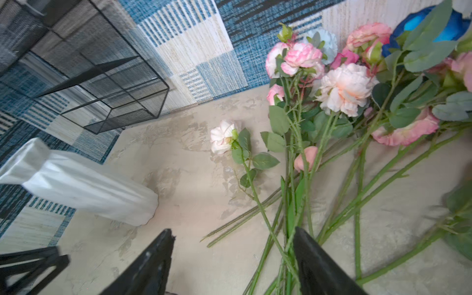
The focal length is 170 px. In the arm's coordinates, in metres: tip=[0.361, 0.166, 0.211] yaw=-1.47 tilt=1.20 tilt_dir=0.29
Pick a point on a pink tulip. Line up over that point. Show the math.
Pink tulip: at (310, 151)
Spot straight below the gripper: (291, 269)
Error right in the picture ≈ 0.069 m
Error up in the picture ≈ 0.134 m
Picture right, in the arm's axes = (cos(yaw), sin(yaw)) = (cos(-1.47), sin(-1.47)) = (0.101, -0.995)
Picture up, in the arm's axes = (-sin(yaw), cos(yaw)) = (0.995, 0.101)
Move = error right · picture right + error up · picture up = 0.069 · (0.101, -0.995) + 0.134 · (0.995, 0.101) = (0.140, -0.055) m
New position = tip + move = (0.361, 0.166) + (0.140, -0.055) = (0.501, 0.111) m
Length of the move = √(0.140² + (-0.055)²) = 0.150 m
Lined up before moving (within 0.02 m)? 0.150 ≥ 0.02, so no
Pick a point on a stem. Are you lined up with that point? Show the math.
Stem: at (376, 273)
Spot straight below the gripper: (291, 269)
Error right in the picture ≈ 0.095 m
Error up in the picture ≈ -0.009 m
Picture right, in the arm's axes = (cos(yaw), sin(yaw)) = (cos(-1.47), sin(-1.47)) = (0.101, -0.995)
Picture up, in the arm's axes = (-sin(yaw), cos(yaw)) = (0.995, 0.101)
Move = error right · picture right + error up · picture up = 0.095 · (0.101, -0.995) + (-0.009) · (0.995, 0.101) = (0.001, -0.095) m
New position = tip + move = (0.361, 0.166) + (0.001, -0.095) = (0.362, 0.071) m
Length of the move = √(0.001² + (-0.095)²) = 0.095 m
Lined up (within 0.02 m)? 0.095 ≥ 0.02, so no
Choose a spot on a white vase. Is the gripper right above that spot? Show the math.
White vase: at (63, 177)
Spot straight below the gripper: (291, 269)
Error right in the picture ≈ -0.292 m
Error up in the picture ≈ 0.111 m
Picture right, in the arm's axes = (cos(yaw), sin(yaw)) = (cos(-1.47), sin(-1.47)) = (0.101, -0.995)
Picture up, in the arm's axes = (-sin(yaw), cos(yaw)) = (0.995, 0.101)
Move = error right · picture right + error up · picture up = -0.292 · (0.101, -0.995) + 0.111 · (0.995, 0.101) = (0.081, 0.302) m
New position = tip + move = (0.361, 0.166) + (0.081, 0.302) = (0.442, 0.468) m
Length of the move = √(0.081² + 0.302²) = 0.313 m
Lined up (within 0.02 m)? 0.313 ≥ 0.02, so no
